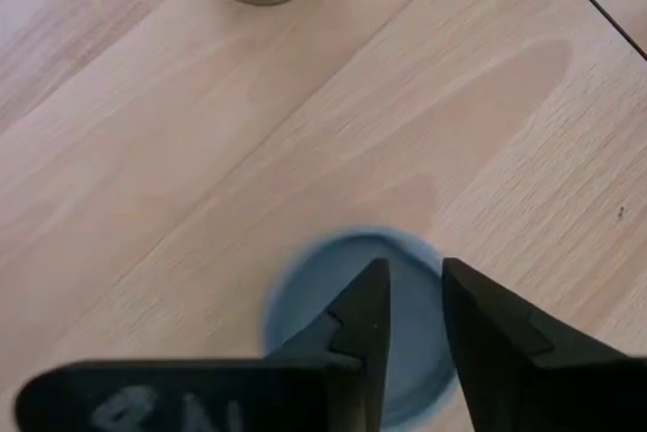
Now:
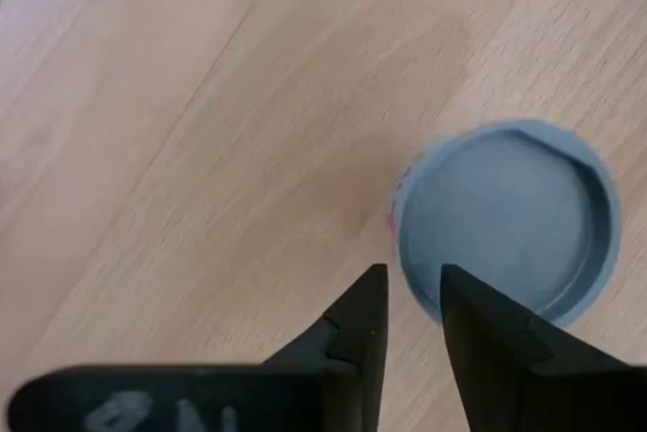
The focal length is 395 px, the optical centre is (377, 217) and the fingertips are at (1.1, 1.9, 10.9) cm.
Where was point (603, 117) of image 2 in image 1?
[544, 275]
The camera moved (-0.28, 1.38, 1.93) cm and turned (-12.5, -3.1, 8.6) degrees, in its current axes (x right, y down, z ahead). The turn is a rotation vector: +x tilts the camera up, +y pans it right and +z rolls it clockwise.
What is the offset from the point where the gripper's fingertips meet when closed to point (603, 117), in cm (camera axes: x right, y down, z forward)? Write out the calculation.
Same point in image 1: (544, 275)
Lens distortion: small
With the camera's turn undone = (544, 275) rotated by (12.5, 3.1, -8.6) degrees = (570, 161)
Disparity in y = 161 - 117 = 44 px
Pixels from centre = 161 - 217 = -56 px
Depth = (focal length · move down - pixels from centre · move ahead) / disparity = (395 · 1.38 - (-56) · 1.93) / 44 = (545.1 - (-108.08)) / 44 = 653.18 / 44 = 14.8 cm
Right of the camera = (x - centre x) · depth / focal length = (603 - 377) · 14.8 / 395 = 8.5 cm
Down from the camera = (y - centre y) · depth / focal length = (117 - 217) · 14.8 / 395 = -3.7 cm
Offset = (right, down, depth) - fingertips = (8.5, -3.7, 14.8) - (1.1, 1.9, 10.9) = (7.4, -5.6, 3.9) cm
Between the fingers? no
